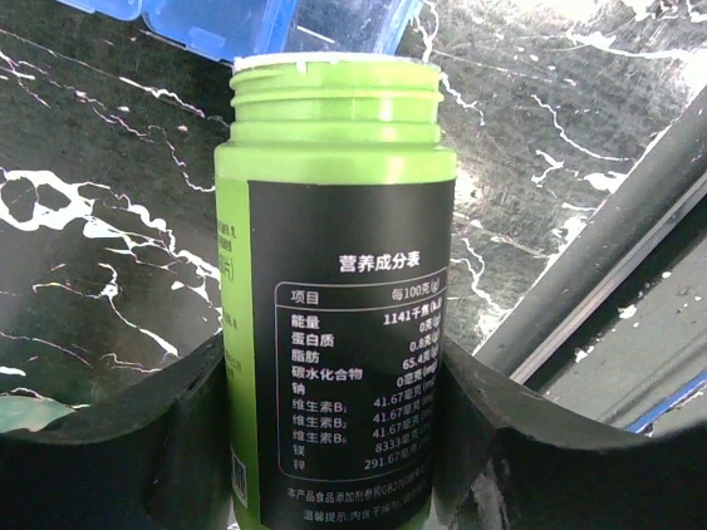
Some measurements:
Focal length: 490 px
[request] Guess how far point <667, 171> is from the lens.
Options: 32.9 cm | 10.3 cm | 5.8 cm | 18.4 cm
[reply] 18.4 cm
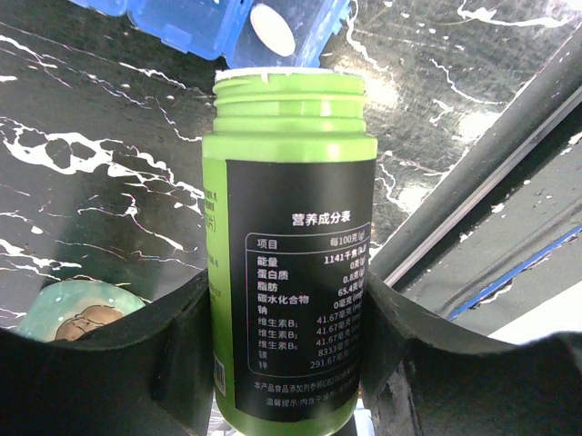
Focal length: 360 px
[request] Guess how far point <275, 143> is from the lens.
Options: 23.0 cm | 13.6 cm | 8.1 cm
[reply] 8.1 cm
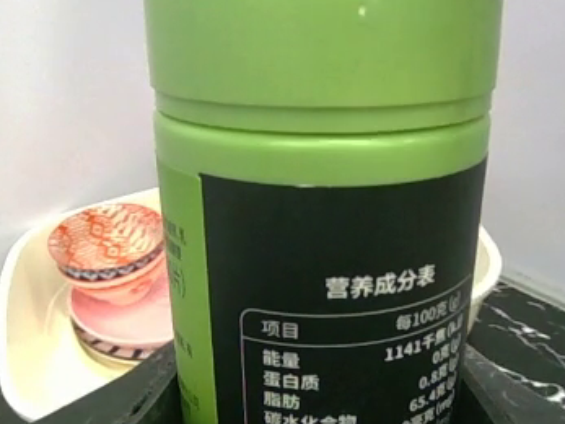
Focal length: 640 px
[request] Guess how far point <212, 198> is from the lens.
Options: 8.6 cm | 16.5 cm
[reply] 8.6 cm
